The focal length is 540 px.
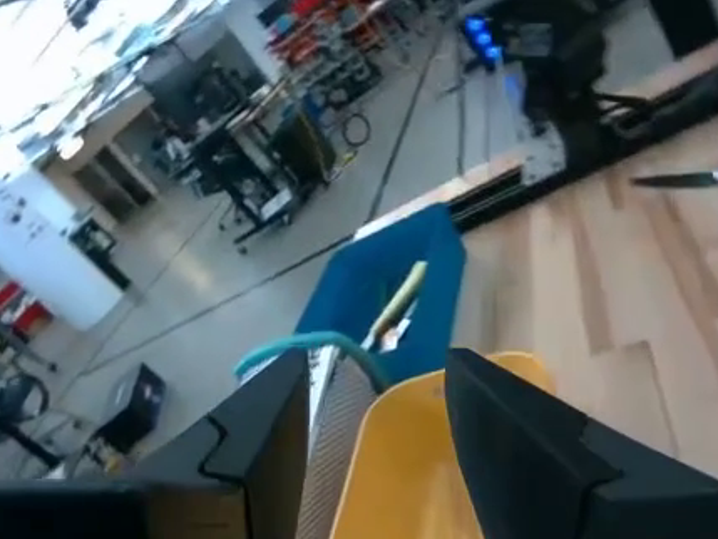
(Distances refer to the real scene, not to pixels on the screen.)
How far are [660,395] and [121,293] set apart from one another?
5.677 metres

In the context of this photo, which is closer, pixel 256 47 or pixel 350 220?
pixel 350 220

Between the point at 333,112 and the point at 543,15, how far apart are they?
4710mm

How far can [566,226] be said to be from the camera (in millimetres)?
589

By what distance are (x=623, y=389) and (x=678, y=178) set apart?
0.251 m

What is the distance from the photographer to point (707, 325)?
0.394m

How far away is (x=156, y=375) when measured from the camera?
331.4 centimetres

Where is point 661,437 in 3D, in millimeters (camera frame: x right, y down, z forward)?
(192, 107, 352)

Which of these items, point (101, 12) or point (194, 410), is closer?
point (194, 410)

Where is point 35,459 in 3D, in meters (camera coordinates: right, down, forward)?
(-2.003, 1.177, 3.210)

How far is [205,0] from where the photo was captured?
489.7cm

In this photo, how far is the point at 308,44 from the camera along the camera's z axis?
472.2 centimetres

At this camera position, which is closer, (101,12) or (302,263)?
(302,263)

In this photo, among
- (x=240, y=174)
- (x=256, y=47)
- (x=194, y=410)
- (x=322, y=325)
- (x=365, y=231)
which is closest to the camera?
(x=322, y=325)

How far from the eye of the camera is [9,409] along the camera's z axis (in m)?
2.870

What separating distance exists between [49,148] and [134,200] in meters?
0.928

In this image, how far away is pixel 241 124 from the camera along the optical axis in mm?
4092

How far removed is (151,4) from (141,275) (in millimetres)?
2637

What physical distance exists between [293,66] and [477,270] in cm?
459.6

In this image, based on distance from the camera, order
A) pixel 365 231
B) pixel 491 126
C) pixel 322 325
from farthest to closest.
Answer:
pixel 491 126
pixel 365 231
pixel 322 325

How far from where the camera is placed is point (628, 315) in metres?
0.445

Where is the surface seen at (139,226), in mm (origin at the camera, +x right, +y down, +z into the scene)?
(-2318, -450, 5591)

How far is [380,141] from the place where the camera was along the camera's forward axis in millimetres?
4517
